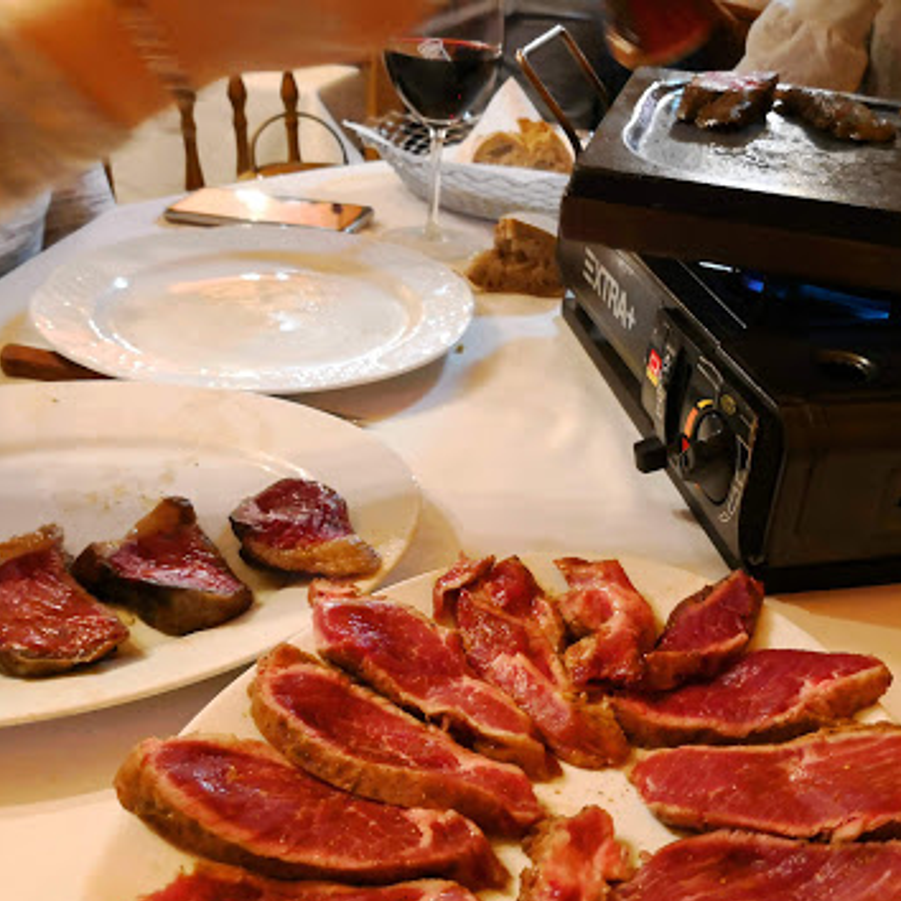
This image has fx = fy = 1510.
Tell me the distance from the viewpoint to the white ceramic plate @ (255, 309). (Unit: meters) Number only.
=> 0.932
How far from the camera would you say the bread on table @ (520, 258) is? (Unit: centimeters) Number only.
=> 99.9
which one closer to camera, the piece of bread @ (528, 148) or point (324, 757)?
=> point (324, 757)
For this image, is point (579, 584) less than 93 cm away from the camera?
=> Yes.
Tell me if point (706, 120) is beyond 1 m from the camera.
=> No.
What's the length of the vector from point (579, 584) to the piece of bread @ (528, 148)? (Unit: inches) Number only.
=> 19.9
